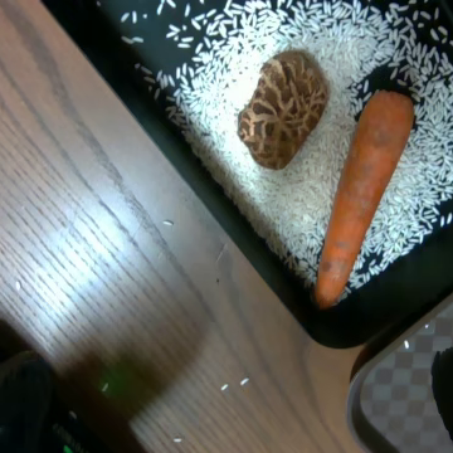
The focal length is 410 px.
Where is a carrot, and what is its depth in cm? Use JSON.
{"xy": [385, 120], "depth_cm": 22.1}
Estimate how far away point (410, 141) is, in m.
0.250
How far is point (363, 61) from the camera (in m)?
0.239
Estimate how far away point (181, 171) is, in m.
0.244
